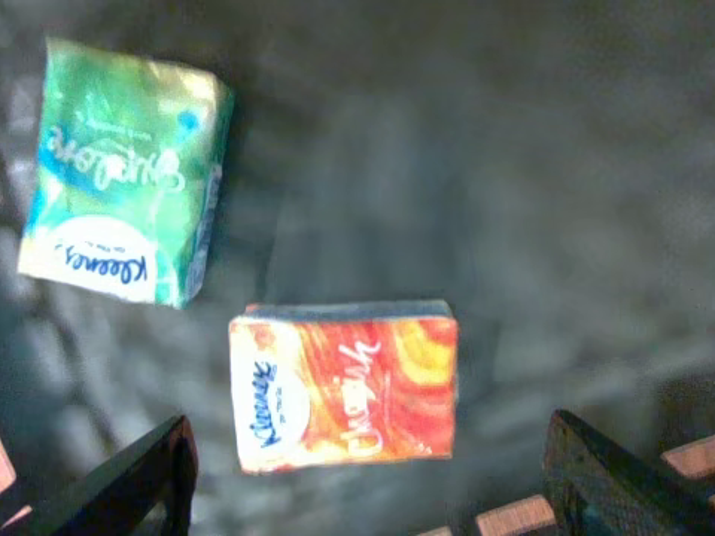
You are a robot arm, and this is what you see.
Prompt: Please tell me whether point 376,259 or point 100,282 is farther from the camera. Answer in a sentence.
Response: Between point 376,259 and point 100,282, the object deeper in the scene is point 376,259.

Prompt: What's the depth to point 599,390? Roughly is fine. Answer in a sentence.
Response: Seen from the camera, point 599,390 lies at a depth of 19 cm.

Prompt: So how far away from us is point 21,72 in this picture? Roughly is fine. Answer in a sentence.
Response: The image puts point 21,72 at a depth of 17 cm.

